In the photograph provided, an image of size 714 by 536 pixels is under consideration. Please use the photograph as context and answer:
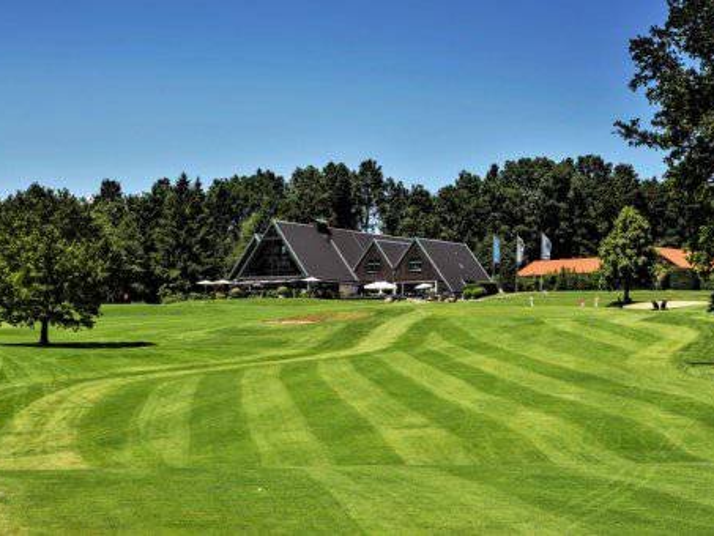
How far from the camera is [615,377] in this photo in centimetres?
2361

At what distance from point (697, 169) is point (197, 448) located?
2077cm

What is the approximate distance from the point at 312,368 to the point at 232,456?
459 inches

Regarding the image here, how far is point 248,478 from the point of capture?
1205 cm

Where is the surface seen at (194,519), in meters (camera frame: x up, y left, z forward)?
(-3.12, 2.01, 9.08)

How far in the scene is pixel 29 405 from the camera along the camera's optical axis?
22848 millimetres

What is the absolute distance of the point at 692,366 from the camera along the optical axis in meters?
27.1

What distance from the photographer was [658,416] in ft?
57.1

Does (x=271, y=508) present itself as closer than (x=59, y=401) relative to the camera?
Yes

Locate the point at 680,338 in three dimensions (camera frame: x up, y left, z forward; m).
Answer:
(-3.35, -15.43, 34.31)

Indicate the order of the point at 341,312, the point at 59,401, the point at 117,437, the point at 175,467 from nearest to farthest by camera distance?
the point at 175,467, the point at 117,437, the point at 59,401, the point at 341,312

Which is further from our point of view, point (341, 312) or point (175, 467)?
point (341, 312)

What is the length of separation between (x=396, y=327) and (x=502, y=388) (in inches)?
800

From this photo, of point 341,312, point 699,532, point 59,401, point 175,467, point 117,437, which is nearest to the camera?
point 699,532

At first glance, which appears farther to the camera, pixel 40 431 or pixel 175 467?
pixel 40 431

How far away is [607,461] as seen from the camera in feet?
45.8

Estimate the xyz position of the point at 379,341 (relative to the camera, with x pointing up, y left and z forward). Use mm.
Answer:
(-3793, -1147, 37576)

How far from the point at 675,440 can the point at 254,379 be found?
14308 millimetres

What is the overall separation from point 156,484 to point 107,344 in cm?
3186

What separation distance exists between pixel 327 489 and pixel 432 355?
19.4 m

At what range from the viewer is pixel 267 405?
20.5 m

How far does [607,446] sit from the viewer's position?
15.1 m

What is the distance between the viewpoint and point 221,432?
17.7 meters
